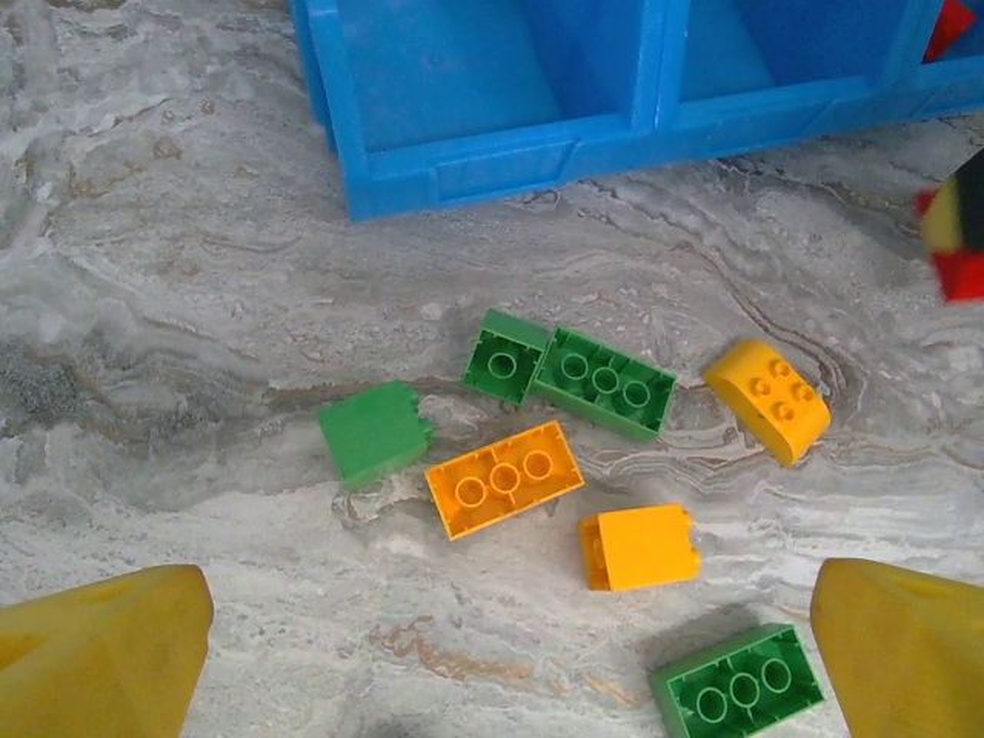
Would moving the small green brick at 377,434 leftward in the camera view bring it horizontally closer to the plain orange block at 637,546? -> no
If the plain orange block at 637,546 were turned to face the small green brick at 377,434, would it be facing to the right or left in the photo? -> left
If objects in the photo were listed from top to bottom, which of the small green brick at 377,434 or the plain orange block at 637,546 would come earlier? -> the small green brick
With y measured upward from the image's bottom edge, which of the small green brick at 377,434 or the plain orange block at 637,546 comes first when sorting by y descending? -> the small green brick
